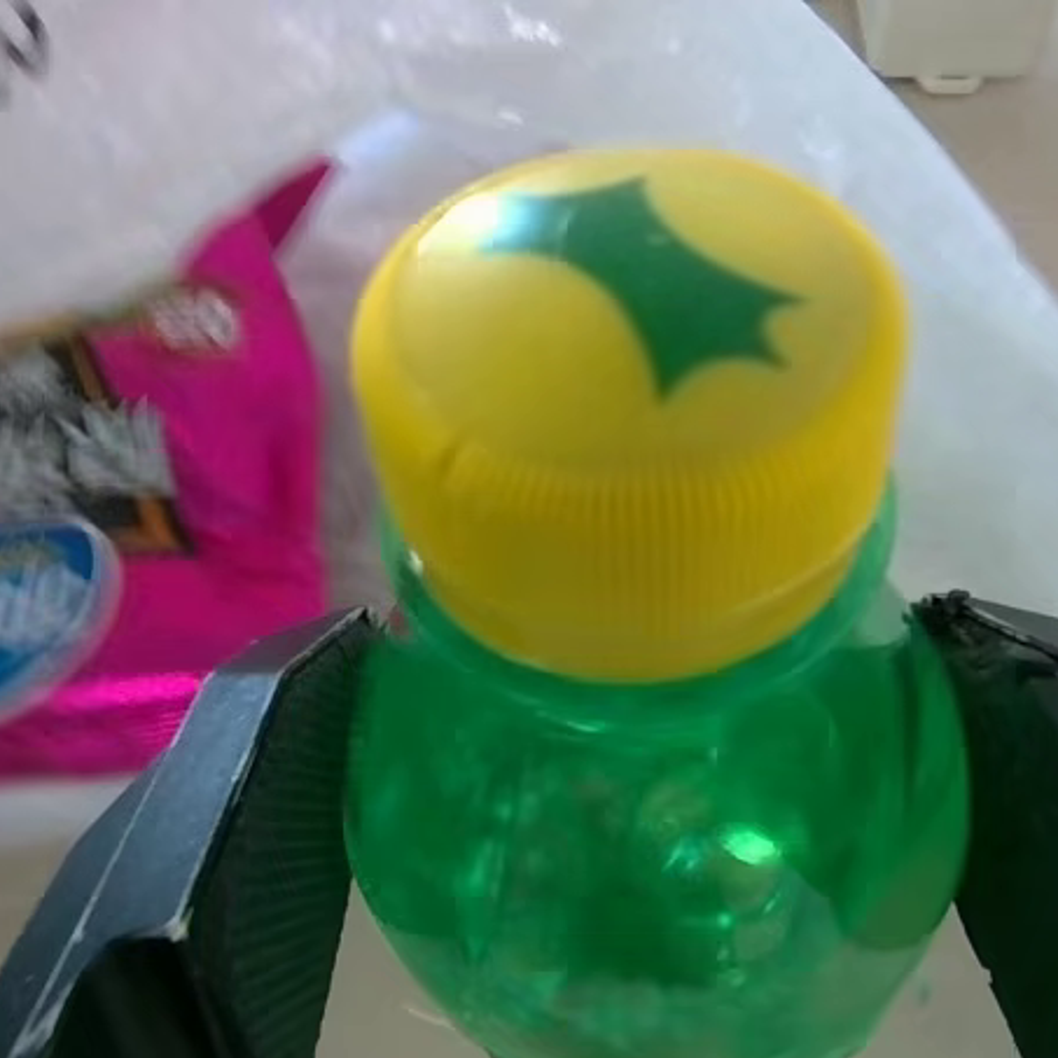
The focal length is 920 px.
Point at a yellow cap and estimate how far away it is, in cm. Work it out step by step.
Pixel: (631, 356)
Opposite edges: (363, 415), (893, 415)
Apparent span = 893 − 363 = 530 px
True span ≈ 3.6 cm
Distance from the camera = focal length × true span / apparent span = 920 × 3.6 / 530 = 6.2 cm
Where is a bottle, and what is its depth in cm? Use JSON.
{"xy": [657, 823], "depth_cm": 7.0}
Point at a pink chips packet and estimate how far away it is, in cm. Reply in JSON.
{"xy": [71, 519], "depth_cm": 19.0}
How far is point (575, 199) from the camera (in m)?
0.068
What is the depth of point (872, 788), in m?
0.075
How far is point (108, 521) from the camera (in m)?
0.191
